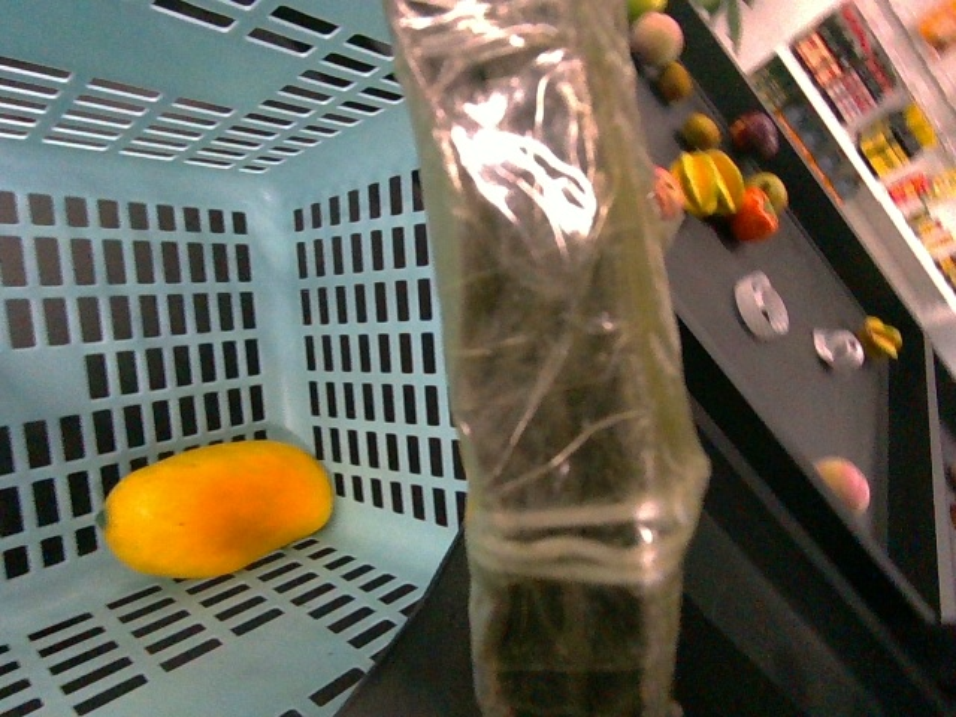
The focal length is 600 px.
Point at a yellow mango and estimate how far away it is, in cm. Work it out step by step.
Location: (217, 510)
Edges: (194, 447), (241, 570)
Apparent size = √((241 - 194)² + (570 - 447)²) = 132 px
True size ≈ 6.4 cm
Distance from the camera = focal length × true size / apparent size = 600 × 6.4 / 132 = 29.1 cm
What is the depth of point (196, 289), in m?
0.318
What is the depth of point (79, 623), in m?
0.258
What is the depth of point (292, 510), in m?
0.308
